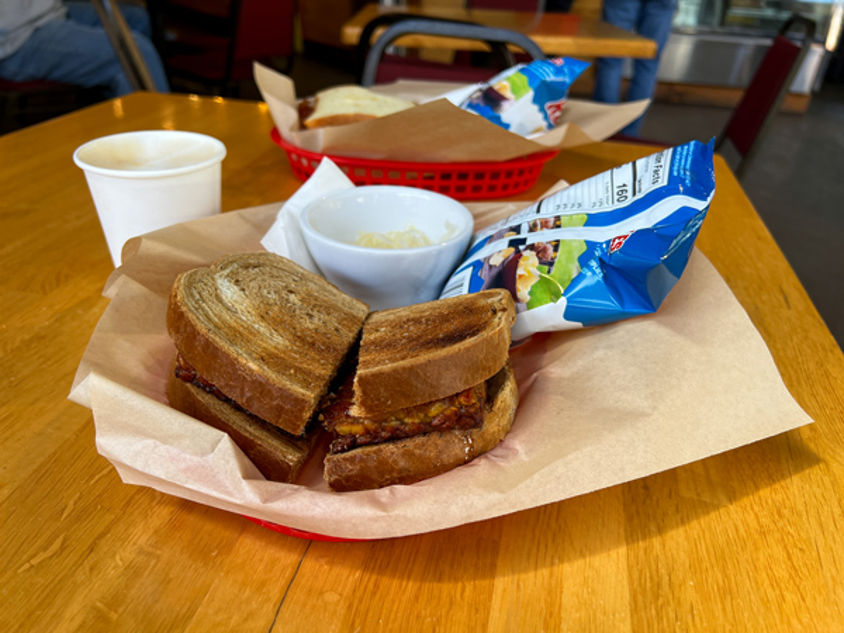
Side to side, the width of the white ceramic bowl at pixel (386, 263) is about 10.0 cm.
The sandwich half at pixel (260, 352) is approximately 9.1 cm in width.
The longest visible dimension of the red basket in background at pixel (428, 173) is 19.4 cm.
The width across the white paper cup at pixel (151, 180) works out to 7.8 cm.
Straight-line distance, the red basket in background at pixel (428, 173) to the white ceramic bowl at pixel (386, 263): 17.6 cm.
